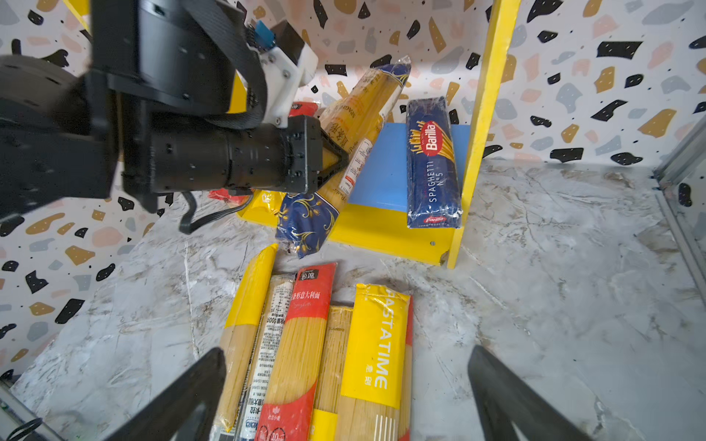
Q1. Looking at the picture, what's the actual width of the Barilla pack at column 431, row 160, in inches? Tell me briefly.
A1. The breadth of the Barilla pack at column 431, row 160 is about 2.6 in.

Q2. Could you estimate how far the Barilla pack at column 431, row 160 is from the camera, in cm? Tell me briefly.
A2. The camera sees the Barilla pack at column 431, row 160 at a depth of 34.7 cm.

